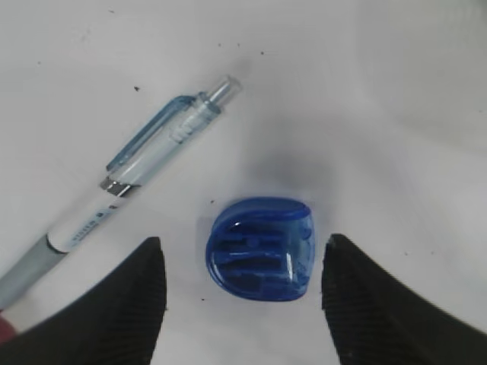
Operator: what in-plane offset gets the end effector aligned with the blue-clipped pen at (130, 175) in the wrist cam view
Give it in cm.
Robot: left 4.2 centimetres, up 1.2 centimetres
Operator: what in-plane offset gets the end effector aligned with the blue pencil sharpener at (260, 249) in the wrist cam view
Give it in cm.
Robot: right 0.7 centimetres, down 1.1 centimetres
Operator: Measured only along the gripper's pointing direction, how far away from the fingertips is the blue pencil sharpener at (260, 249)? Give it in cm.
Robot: 1.3 centimetres
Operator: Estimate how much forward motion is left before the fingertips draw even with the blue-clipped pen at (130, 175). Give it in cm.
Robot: 3.0 centimetres
